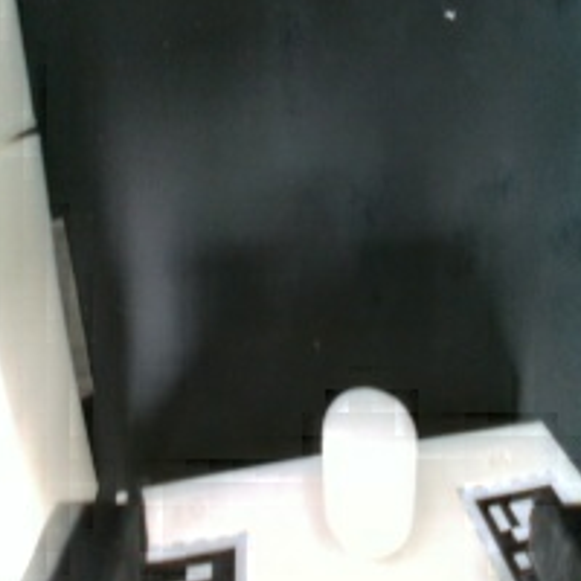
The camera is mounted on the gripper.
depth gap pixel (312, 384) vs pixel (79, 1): 2.1 centimeters
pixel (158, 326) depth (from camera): 11.3 centimeters
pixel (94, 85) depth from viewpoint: 10.2 centimeters
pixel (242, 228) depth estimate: 11.1 centimeters
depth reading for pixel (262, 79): 10.6 centimeters
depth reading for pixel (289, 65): 10.6 centimeters
